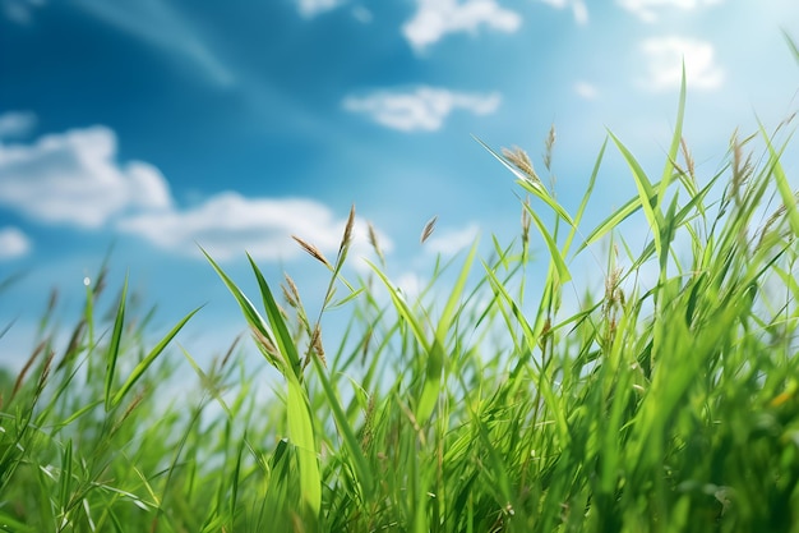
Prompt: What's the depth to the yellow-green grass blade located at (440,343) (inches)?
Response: 30.7 inches

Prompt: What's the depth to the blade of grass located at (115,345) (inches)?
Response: 37.6 inches

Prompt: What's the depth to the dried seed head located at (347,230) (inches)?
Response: 33.3 inches

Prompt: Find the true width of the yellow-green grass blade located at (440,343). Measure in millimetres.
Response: 8 millimetres

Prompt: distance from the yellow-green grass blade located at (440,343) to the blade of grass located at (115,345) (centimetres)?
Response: 29.8 centimetres

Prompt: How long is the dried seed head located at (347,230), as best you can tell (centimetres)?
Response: 3.5 centimetres

